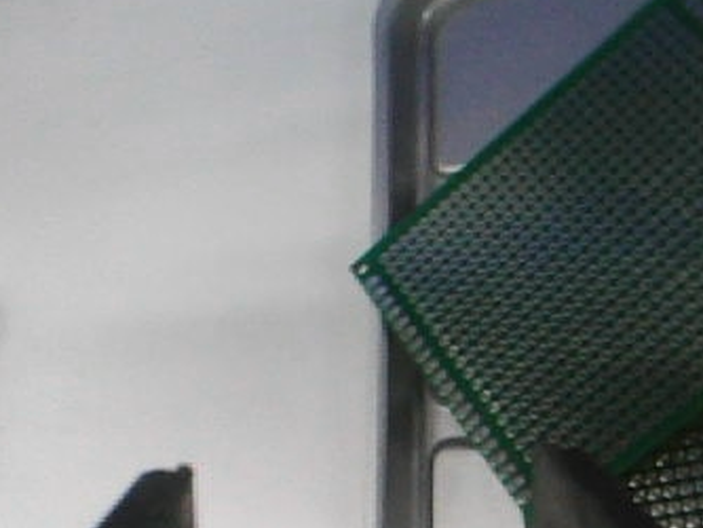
Find the distance between point (288, 98) and the camera. Give it in meters. Answer: 0.235 m
How far does point (216, 478) lie from the point of view of this shot, in meters? Answer: 0.221 m
Now find how far point (526, 195) is from point (288, 98). Give it in meters. Answer: 0.068 m
Let me check the distance from point (461, 125) to point (216, 478). Give it in meters. Answer: 0.090 m
